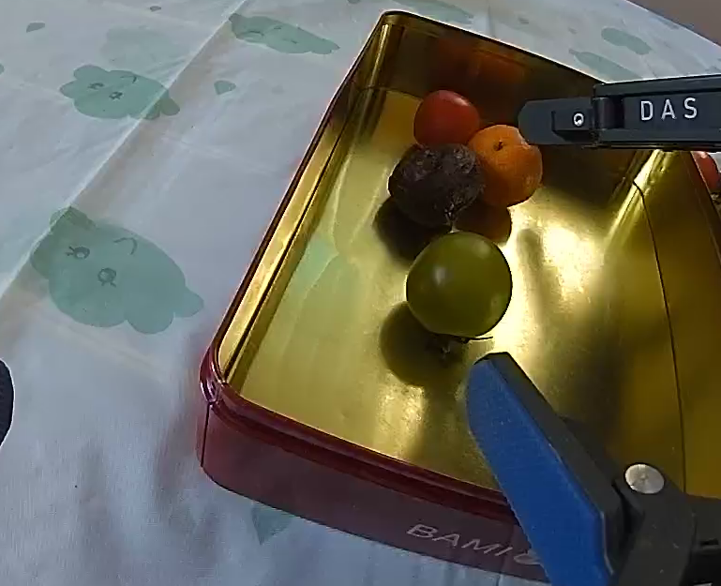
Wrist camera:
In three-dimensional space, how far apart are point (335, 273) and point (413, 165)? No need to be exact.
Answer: ~6 centimeters
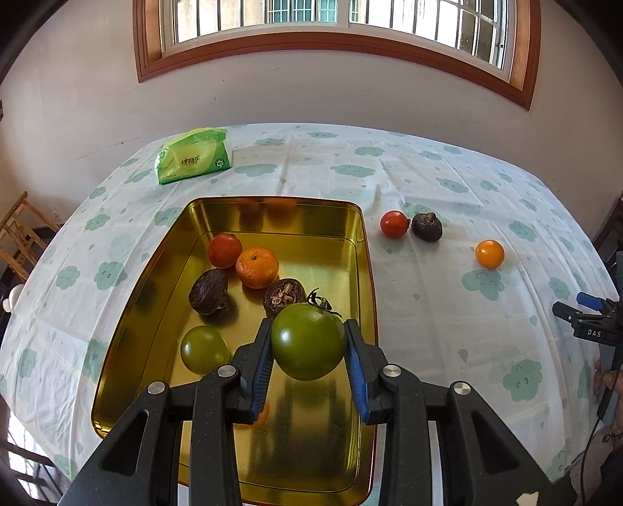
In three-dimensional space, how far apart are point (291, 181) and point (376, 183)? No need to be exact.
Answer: ~13 centimeters
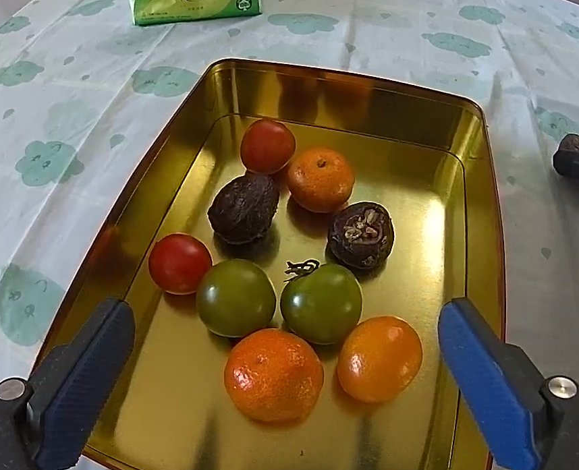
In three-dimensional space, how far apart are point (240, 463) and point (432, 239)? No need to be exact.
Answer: ~16 centimeters
